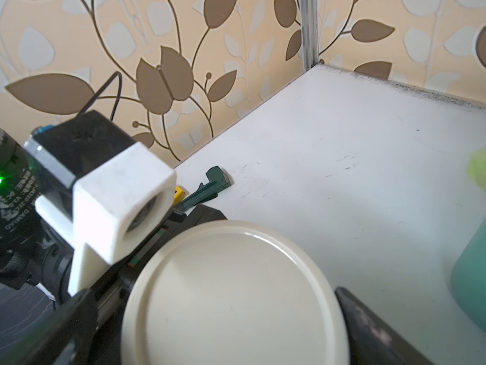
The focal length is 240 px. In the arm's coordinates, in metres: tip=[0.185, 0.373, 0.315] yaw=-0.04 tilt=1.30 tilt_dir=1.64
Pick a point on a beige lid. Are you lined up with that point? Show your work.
Beige lid: at (232, 313)
Going straight down, the gripper lands at: (210, 302)
Error right in the picture ≈ 0.009 m
Error up in the picture ≈ -0.005 m
Picture right, in the arm's axes = (cos(yaw), sin(yaw)) = (cos(-0.04), sin(-0.04)) = (0.999, -0.040)
Picture up, in the arm's axes = (-sin(yaw), cos(yaw)) = (0.040, 0.999)
Move = error right × picture right + error up × picture up = 0.009 × (0.999, -0.040) + (-0.005) × (0.040, 0.999) = (0.009, -0.005) m
Target = tip + move = (0.185, 0.373) + (0.009, -0.005) = (0.194, 0.368) m
Length of the move = √(0.009² + (-0.005)²) = 0.010 m
Lined up (within 0.02 m)? 0.010 < 0.02, so yes
